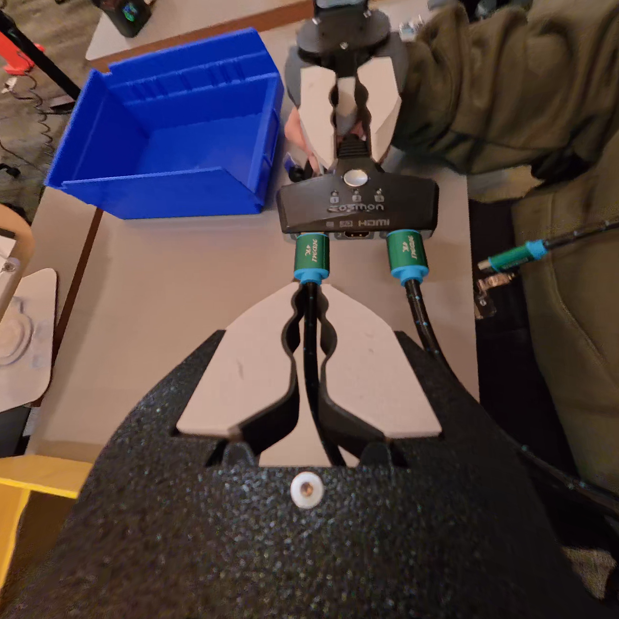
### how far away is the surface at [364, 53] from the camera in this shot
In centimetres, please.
20.5 cm

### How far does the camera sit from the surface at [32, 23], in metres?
2.460 m

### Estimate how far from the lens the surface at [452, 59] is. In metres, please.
0.250 m

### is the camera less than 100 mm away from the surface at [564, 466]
no

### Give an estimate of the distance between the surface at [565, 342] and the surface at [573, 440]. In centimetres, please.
8.2 cm

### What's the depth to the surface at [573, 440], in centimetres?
22.1 cm

